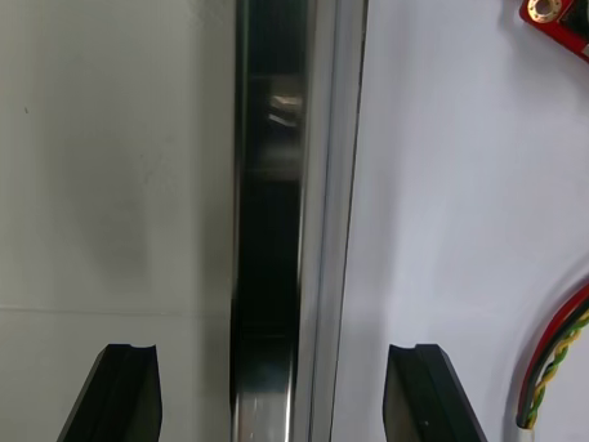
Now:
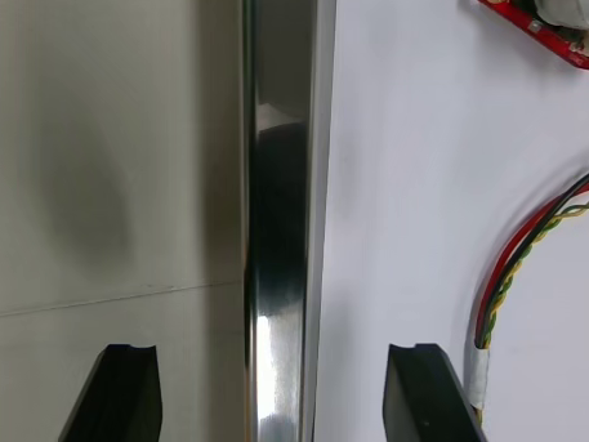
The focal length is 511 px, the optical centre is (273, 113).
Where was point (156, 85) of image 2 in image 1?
out of view
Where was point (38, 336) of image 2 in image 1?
out of view
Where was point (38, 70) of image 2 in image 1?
out of view
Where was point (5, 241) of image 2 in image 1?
out of view
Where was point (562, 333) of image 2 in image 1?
out of view
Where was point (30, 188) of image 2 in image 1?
out of view
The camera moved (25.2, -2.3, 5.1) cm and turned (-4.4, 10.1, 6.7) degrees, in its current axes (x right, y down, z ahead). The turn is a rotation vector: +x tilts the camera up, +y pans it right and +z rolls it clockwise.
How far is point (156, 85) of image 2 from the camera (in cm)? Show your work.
In image 1: out of view, so can't triangulate
Depth by eye ≈ 10.5 cm
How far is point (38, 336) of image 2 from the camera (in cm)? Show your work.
In image 1: out of view, so can't triangulate
Depth by eye ≈ 11.7 cm
